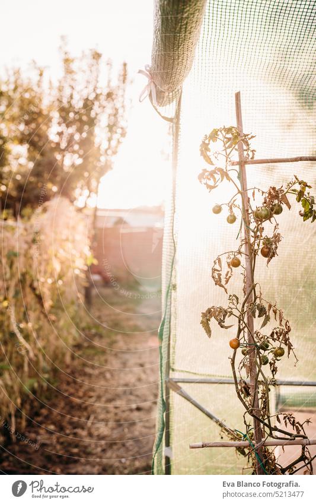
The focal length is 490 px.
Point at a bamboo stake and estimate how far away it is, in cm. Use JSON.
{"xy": [249, 287], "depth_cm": 140.6}
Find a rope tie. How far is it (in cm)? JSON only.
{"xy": [254, 448], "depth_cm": 143.1}
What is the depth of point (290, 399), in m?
1.780
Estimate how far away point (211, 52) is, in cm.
159.4
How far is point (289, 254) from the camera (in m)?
1.648
